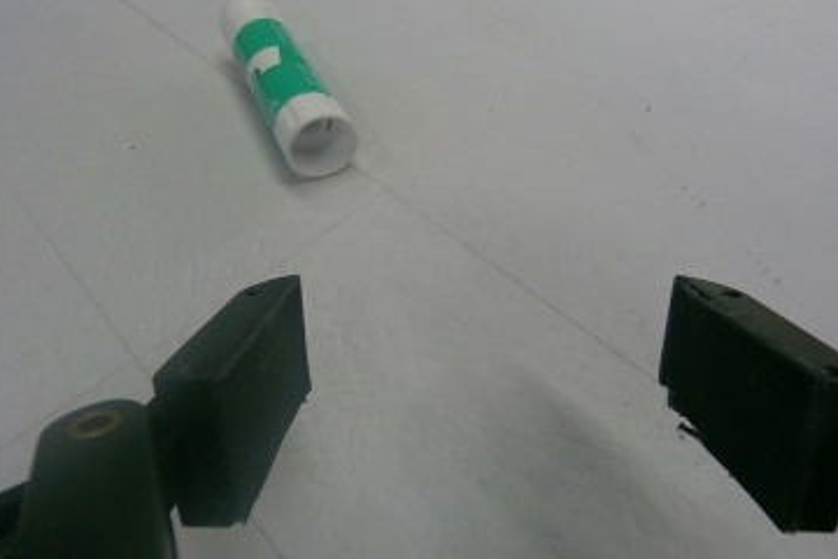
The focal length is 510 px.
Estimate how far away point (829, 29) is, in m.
0.245
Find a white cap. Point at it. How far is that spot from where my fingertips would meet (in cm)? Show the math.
Where the fingertips would meet: at (478, 318), depth ≈ 11.2 cm
White cap: at (315, 129), depth ≈ 16.3 cm
Ahead = object depth − fingertip depth = 16.3 − 11.2 = 5.1 cm
Right of the fingertips ≈ -4.9 cm
Down from the fingertips ≈ -5.7 cm
Total distance = √(ahead² + right² + down²) = √(5.1² + (-4.9)² + (-5.7)²) = 9.1 cm
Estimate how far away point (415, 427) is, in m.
0.126
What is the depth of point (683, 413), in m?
0.093
